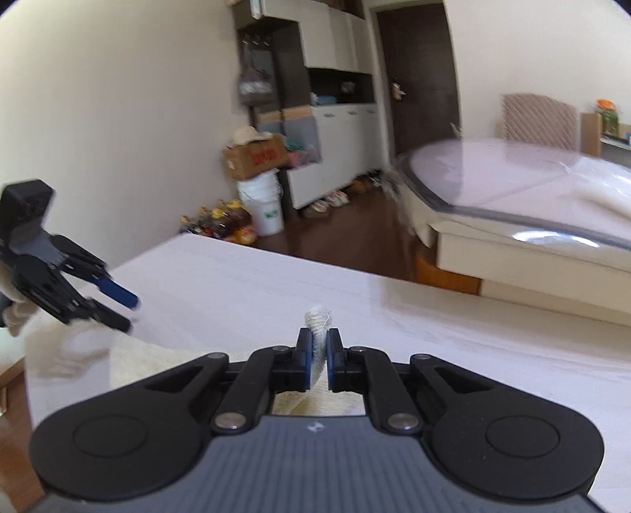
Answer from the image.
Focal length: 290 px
The image puts the spot at 278,314 at a depth of 294 mm.
The distance between the lens and the spot at 512,379 is 172 mm.
Depth comparison of the spot at 140,360 and the spot at 327,92: the farther is the spot at 327,92.
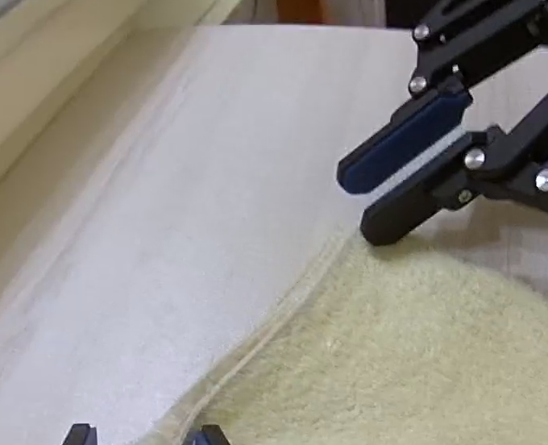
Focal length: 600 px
The image puts the spot at 447,168 at a depth of 202 mm.
The distance between the lens and the spot at 379,387 is 177 mm.
Depth comparison of the spot at 44,239 and the spot at 257,60: the farther is the spot at 257,60.
